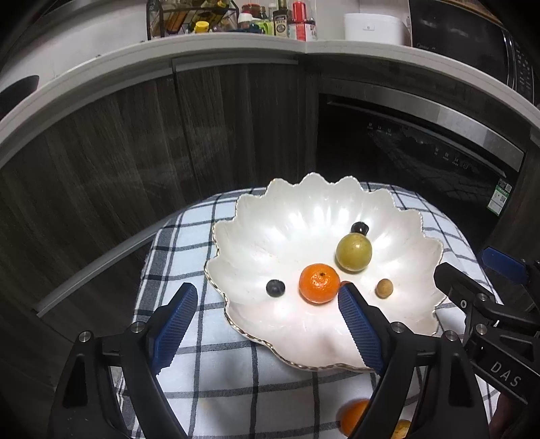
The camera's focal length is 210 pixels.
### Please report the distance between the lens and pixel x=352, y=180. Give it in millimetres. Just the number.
307

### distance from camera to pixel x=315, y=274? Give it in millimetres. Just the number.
214

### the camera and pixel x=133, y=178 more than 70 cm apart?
no

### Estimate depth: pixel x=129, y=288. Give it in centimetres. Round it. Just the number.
44

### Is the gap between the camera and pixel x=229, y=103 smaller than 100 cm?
yes

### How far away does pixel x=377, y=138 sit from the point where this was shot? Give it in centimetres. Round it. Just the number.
45

